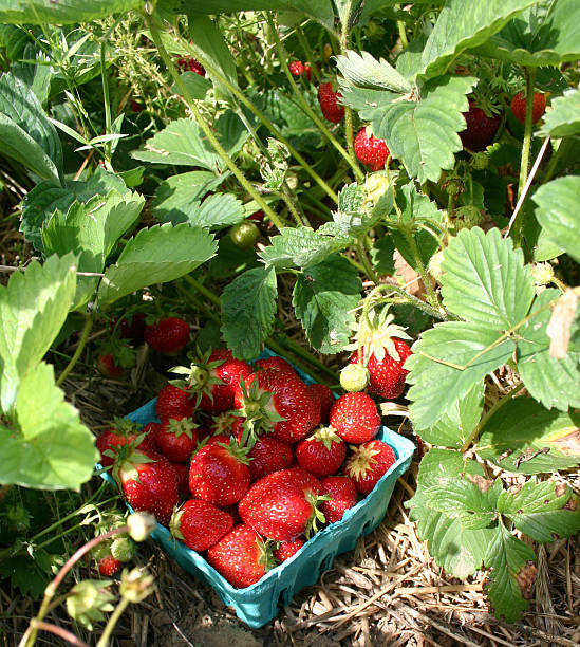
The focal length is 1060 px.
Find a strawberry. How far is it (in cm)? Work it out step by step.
Pixel: (381, 353)
Opposite edges: (373, 310), (388, 398)
Span in the image = √((388 - 373)² + (398 - 310)²) = 89 px
Actual span ≈ 4.2 cm
Distance from the camera = focal length · actual span / span in the image = 1060 · 4.2 / 89 = 50.0 cm
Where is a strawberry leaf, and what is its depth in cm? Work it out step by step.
Pixel: (155, 259)
Opposite edges: (99, 287), (208, 234)
Span in the image = √((208 - 99)² + (287 - 234)²) = 121 px
Actual span ≈ 5.3 cm
Distance from the camera = focal length · actual span / span in the image = 1060 · 5.3 / 121 = 46.4 cm
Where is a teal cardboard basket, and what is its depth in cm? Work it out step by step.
Pixel: (306, 558)
Opposite edges: (201, 579), (408, 467)
Span in the image = √((408 - 201)² + (579 - 467)²) = 235 px
Actual span ≈ 10.8 cm
Distance from the camera = focal length · actual span / span in the image = 1060 · 10.8 / 235 = 48.7 cm
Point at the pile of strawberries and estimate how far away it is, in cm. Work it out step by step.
Pixel: (247, 461)
Opposite edges: (106, 467), (393, 453)
Span in the image = √((393 - 106)² + (467 - 453)²) = 287 px
Actual span ≈ 13.6 cm
Distance from the camera = focal length · actual span / span in the image = 1060 · 13.6 / 287 = 50.2 cm
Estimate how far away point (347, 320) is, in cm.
50.8
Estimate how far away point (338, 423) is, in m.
0.51
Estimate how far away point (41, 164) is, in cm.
51.7
